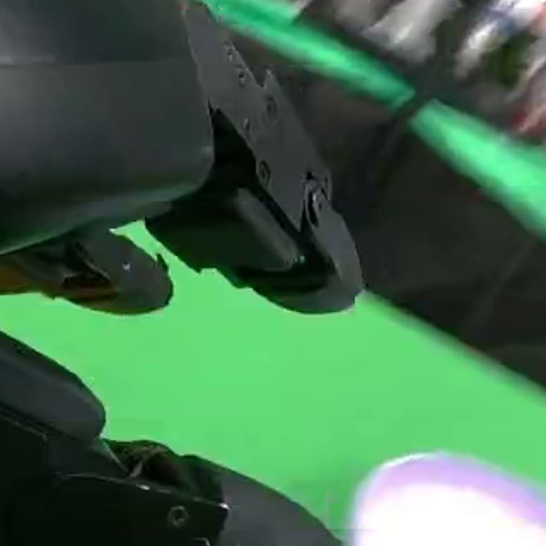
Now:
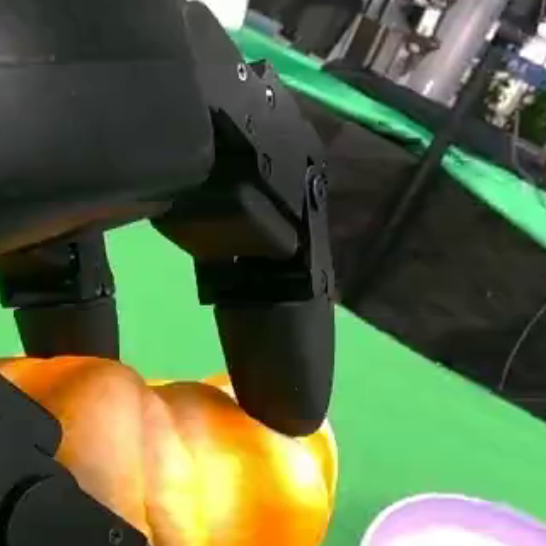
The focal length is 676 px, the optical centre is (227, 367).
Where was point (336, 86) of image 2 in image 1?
[312, 37]
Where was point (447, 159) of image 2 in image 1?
[419, 121]
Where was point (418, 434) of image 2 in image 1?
[403, 395]
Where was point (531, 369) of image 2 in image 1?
[500, 321]
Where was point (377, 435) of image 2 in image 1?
[366, 398]
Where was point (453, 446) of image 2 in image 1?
[435, 405]
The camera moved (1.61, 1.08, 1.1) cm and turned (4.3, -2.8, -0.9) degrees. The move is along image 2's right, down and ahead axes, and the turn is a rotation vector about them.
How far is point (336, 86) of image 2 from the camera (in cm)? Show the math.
In image 1: (312, 37)
Lens distortion: too large to triangulate
Depth by eye ≈ 104.2 cm
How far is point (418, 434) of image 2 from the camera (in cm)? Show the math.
In image 1: (403, 395)
Lens distortion: small
Corrected for the turn = (403, 395) rotated by (-4.3, 2.8, 0.9) degrees = (439, 450)
Parallax in x = 439 - 418 = 21 px
Pixels from centre = 439 - 227 = 212 px
Depth = (focal length × move right - pixels from centre × move ahead) / parallax = (676 × 1.61 - 212 × 1.1) / 21 = (1088.36 - 233.2) / 21 = 855.16 / 21 = 40.7 cm
